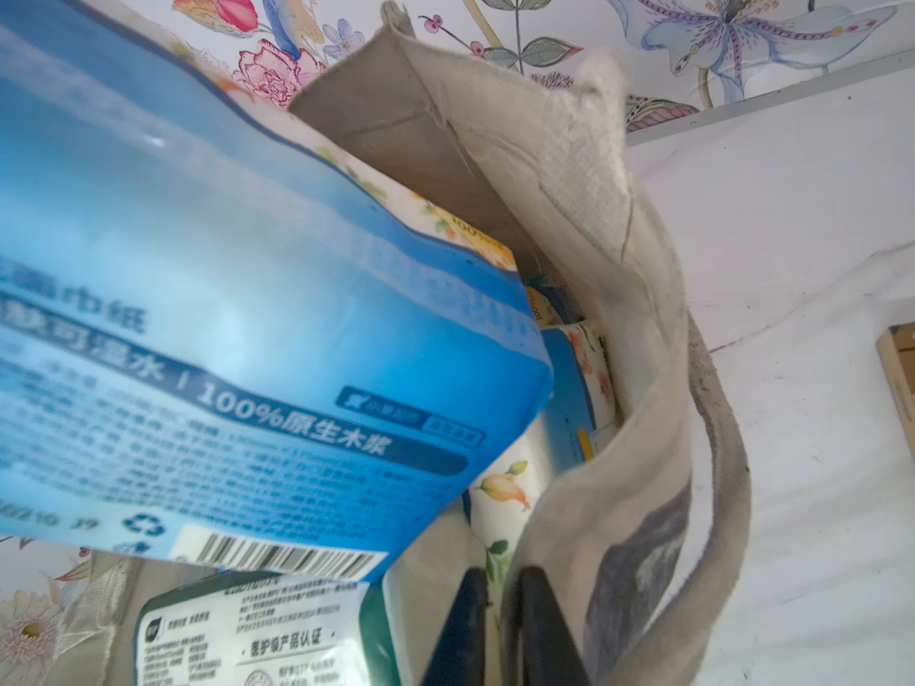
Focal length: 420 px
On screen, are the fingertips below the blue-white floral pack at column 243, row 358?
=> Yes.
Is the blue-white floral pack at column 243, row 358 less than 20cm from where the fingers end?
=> Yes.
